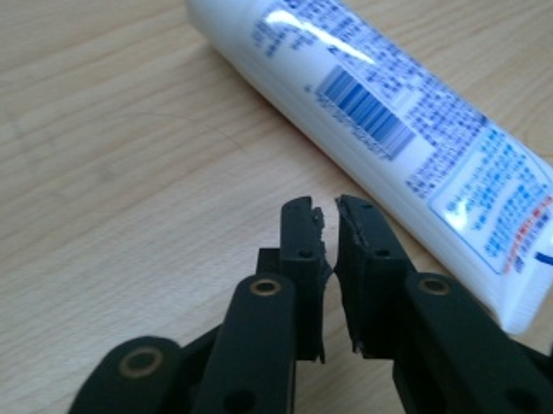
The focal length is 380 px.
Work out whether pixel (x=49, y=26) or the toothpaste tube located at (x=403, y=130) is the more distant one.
Pixel (x=49, y=26).
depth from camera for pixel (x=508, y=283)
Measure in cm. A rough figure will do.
Approximately 12 cm.
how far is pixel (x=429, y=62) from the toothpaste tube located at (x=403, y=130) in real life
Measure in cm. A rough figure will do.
Approximately 7 cm.
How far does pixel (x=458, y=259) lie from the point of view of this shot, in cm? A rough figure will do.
Approximately 12 cm.
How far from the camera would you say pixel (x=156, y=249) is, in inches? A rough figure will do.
Approximately 5 in.
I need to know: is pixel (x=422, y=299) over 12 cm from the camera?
No.
